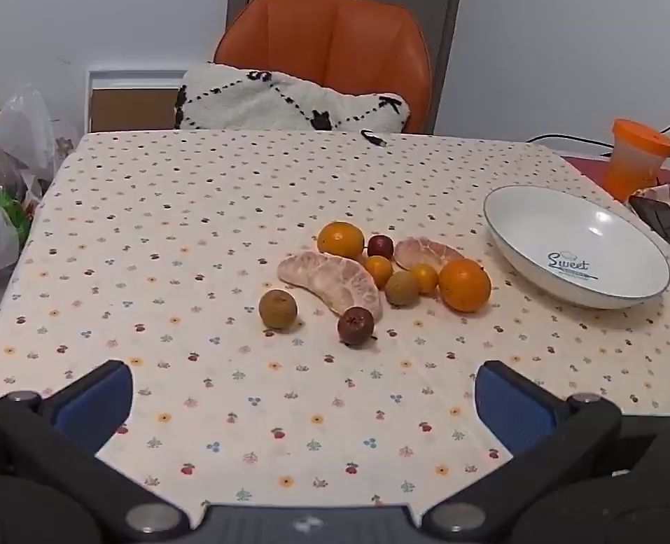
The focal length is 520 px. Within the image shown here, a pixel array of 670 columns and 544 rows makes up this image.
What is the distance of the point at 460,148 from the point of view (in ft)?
2.420

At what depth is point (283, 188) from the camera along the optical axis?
0.543 metres

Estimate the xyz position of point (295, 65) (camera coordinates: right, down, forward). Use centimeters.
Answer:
(-8.5, -45.9, 109.5)

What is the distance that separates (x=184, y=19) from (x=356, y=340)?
5.404ft

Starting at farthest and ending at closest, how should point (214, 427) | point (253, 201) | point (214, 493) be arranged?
1. point (253, 201)
2. point (214, 427)
3. point (214, 493)

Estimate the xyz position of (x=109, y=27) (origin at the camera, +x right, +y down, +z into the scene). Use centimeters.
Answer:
(-77.5, -84.0, 153.7)

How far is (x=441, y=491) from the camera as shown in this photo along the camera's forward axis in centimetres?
27.0

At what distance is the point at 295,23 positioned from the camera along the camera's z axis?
1066 mm

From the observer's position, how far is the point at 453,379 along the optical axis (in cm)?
34.6

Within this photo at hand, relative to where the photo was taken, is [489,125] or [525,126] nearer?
[525,126]

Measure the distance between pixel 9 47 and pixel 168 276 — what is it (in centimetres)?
166.0

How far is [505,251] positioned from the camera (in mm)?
444

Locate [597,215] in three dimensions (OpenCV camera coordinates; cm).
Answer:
(29.9, -6.0, 53.6)

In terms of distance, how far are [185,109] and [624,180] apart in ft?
2.680

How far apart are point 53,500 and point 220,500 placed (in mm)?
209

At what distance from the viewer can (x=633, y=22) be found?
1063 mm

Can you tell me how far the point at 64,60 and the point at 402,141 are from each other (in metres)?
1.441

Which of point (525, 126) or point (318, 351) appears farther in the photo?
point (525, 126)

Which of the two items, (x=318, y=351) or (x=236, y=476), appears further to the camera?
(x=318, y=351)

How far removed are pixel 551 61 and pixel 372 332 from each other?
1390mm

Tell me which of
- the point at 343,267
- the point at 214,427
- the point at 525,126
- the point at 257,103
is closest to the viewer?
the point at 214,427

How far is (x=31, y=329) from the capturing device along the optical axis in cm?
31.5

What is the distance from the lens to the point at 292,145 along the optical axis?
2.135 ft
